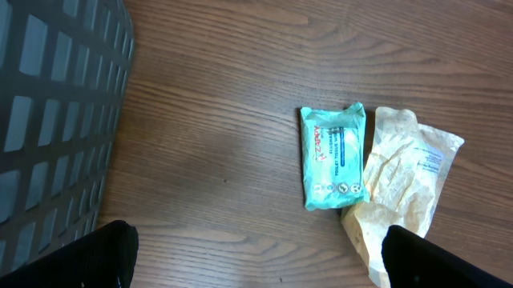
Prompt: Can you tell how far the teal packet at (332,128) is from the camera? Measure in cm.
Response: 30.9cm or so.

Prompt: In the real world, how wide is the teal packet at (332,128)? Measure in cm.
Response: Approximately 7.0cm.

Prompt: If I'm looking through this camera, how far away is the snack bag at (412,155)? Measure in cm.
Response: The camera is 29.9cm from the snack bag at (412,155).

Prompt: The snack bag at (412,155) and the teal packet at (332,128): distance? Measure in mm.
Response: The distance is about 97mm.

